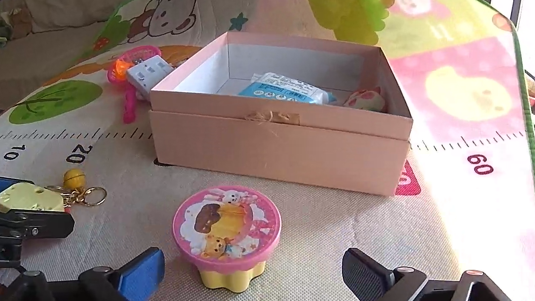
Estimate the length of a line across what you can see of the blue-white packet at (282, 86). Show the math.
Actual size ≈ 7.3 cm
Opposite edges: (250, 83), (325, 91)
Apparent size = √((325 - 250)² + (91 - 83)²) = 75 px
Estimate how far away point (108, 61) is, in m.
0.520
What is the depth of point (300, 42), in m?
0.363
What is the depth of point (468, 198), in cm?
22.7
